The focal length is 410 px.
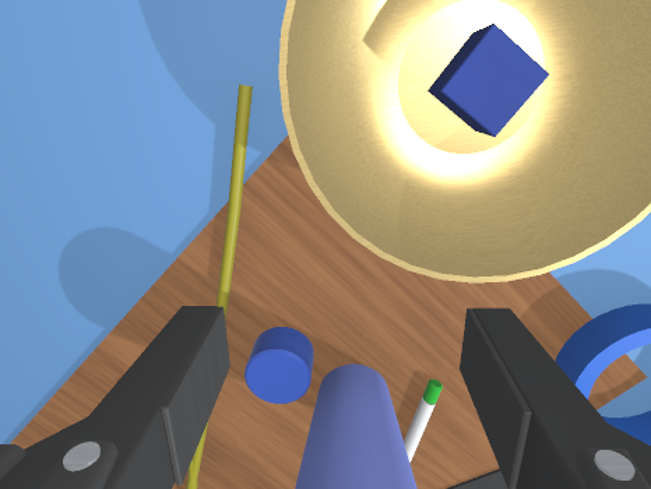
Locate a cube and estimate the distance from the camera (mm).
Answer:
(488, 80), 172 mm

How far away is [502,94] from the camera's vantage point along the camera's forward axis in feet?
0.57

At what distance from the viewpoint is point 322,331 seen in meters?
0.26

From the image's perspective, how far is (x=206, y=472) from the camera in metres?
0.31

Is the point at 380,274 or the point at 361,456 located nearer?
the point at 361,456

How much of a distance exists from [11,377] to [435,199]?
0.997 feet

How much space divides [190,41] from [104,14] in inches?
1.70

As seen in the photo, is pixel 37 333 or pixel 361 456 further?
pixel 37 333

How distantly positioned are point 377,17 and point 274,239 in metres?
0.12

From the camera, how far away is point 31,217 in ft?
0.81

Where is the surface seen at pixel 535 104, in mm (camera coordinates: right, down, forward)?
(105, -70, 204)

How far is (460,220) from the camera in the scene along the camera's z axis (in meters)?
0.21

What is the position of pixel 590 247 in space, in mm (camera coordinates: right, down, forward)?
(117, 2, 180)

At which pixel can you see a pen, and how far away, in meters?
(422, 417), 0.269 meters

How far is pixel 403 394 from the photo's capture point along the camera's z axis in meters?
0.27

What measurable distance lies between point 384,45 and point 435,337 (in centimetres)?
16.9

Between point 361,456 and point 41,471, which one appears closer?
point 41,471

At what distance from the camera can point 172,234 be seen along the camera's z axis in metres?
0.24

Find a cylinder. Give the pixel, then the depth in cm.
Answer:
[280, 365], 23.8 cm

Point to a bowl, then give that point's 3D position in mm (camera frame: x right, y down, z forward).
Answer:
(463,176), at (73, -36, 217)

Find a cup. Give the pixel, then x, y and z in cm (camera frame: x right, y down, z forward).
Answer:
[355, 450], at (1.4, 9.7, 19.4)

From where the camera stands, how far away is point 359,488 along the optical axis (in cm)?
17.3
